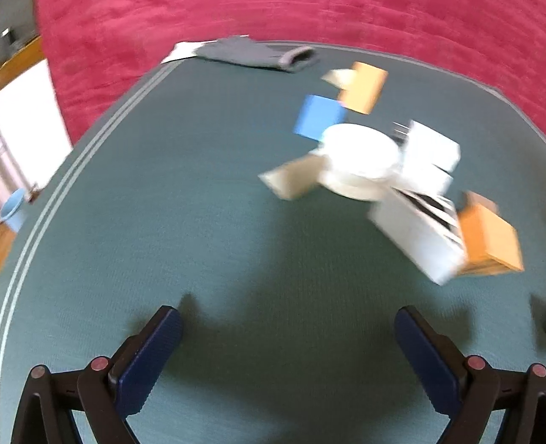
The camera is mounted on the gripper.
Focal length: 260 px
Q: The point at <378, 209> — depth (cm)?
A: 14.4 cm
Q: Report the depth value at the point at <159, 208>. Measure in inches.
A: 6.4 in
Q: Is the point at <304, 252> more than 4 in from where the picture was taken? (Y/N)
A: Y
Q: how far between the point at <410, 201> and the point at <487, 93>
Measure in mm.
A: 526 mm
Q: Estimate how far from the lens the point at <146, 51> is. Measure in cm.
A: 44.0 cm
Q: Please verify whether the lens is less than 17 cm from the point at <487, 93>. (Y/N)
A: N
